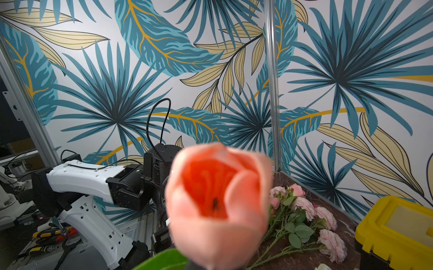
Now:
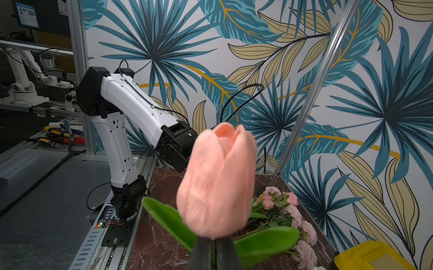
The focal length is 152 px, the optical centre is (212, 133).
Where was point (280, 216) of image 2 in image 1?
[293, 214]
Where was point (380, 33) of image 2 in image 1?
[299, 18]
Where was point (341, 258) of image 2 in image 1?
[359, 233]
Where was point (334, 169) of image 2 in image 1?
[321, 144]
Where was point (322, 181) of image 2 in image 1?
[317, 159]
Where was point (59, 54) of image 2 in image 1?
[28, 156]
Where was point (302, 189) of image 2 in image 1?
[305, 174]
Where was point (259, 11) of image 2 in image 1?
[195, 43]
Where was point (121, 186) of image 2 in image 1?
[117, 264]
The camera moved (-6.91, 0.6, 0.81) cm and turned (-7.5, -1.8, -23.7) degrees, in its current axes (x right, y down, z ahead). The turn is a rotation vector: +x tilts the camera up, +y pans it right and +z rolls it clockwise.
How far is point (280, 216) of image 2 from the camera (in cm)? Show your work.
In image 1: (293, 214)
Lens distortion: small, but non-square pixels can throw off triangulation
Depth: about 55.4 cm
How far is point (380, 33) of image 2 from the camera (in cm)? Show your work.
In image 1: (299, 18)
Lens distortion: small, but non-square pixels can throw off triangulation
Depth: about 53.7 cm
